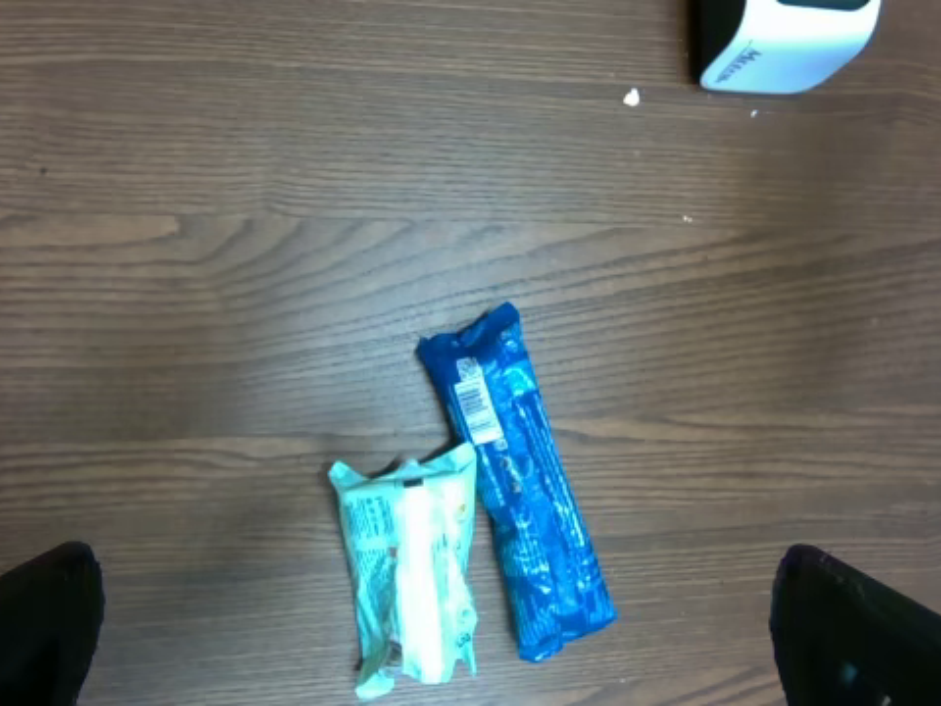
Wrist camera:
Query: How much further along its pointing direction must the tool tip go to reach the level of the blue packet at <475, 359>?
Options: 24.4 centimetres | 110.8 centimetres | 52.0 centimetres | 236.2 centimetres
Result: 24.4 centimetres
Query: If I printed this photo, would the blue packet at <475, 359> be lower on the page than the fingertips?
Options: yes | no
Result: no
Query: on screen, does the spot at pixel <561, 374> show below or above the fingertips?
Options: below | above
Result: above
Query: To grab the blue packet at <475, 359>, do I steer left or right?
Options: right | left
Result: right
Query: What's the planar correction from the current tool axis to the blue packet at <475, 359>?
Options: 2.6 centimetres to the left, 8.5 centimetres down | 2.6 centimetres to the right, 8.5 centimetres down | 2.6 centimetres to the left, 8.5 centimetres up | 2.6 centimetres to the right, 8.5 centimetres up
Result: 2.6 centimetres to the right, 8.5 centimetres down
